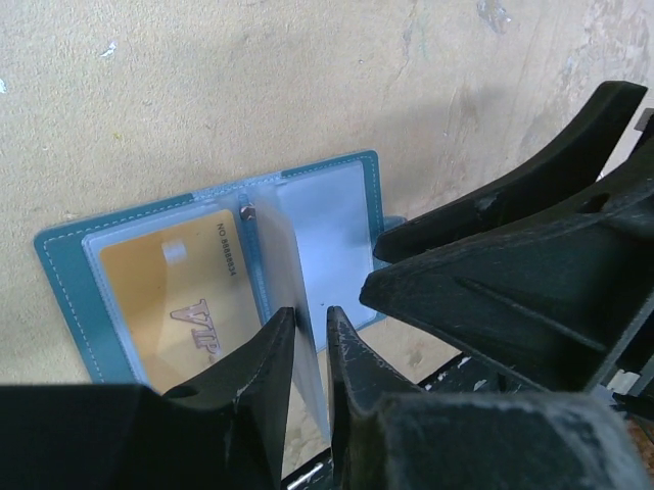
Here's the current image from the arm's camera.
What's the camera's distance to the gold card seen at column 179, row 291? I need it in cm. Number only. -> 17.4
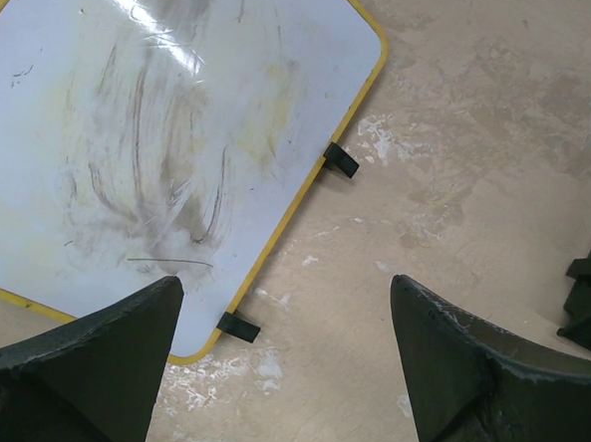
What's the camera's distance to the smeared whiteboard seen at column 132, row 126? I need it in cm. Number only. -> 24.0
